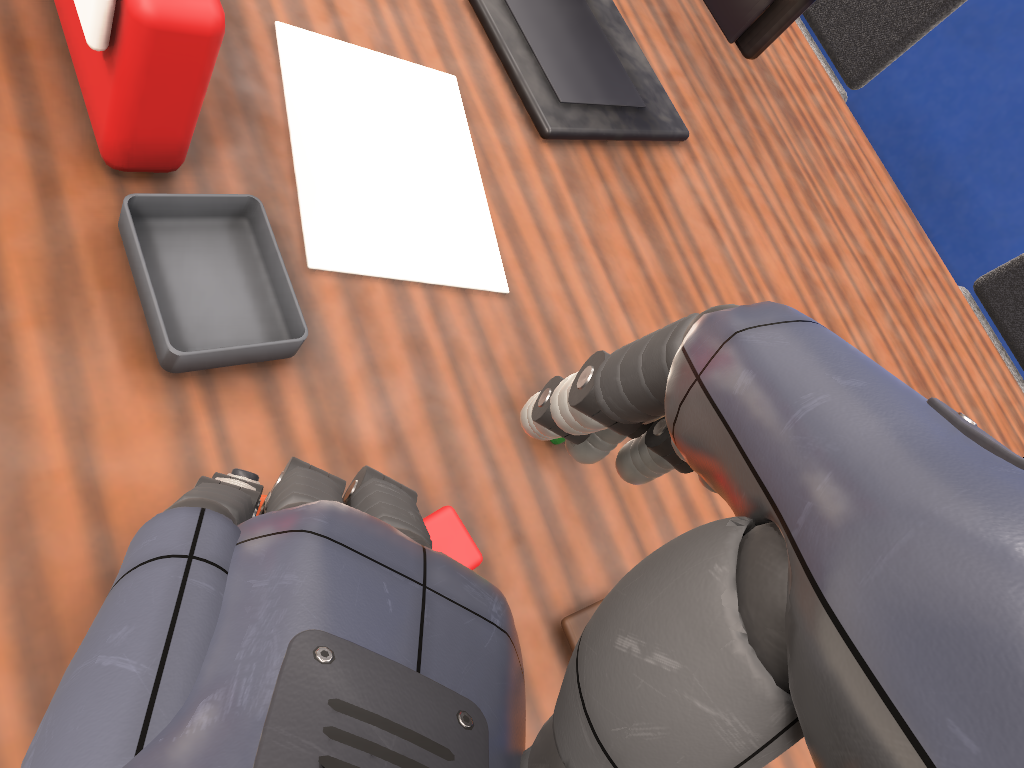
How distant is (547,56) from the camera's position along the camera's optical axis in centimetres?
91.3

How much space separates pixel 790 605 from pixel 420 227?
2.137 ft

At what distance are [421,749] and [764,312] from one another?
88 millimetres

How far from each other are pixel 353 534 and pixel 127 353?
0.441 meters

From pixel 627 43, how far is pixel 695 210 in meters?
0.267

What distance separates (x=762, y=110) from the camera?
4.057 feet

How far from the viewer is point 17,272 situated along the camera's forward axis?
497mm

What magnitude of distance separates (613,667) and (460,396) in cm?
55.0

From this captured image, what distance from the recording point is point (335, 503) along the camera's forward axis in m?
0.148

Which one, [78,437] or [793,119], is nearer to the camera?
[78,437]

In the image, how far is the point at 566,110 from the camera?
2.936 feet

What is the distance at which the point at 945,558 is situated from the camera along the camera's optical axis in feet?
0.241

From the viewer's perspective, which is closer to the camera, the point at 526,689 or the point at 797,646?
the point at 797,646

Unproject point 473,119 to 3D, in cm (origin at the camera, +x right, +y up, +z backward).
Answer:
(-4.2, 28.8, -82.3)

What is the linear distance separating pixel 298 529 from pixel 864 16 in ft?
8.372

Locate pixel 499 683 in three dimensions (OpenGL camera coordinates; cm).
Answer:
(-0.2, -5.2, -13.1)

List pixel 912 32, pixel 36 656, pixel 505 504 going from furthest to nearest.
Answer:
pixel 912 32
pixel 505 504
pixel 36 656

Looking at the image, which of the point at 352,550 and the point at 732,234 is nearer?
the point at 352,550

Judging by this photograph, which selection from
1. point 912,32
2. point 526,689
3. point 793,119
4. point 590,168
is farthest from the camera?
point 912,32

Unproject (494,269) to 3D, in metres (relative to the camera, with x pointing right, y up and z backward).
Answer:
(-0.017, 0.111, -0.732)

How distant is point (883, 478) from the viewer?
8.5 cm

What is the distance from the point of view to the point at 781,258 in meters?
1.054

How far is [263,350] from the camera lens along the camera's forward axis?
21.26 inches
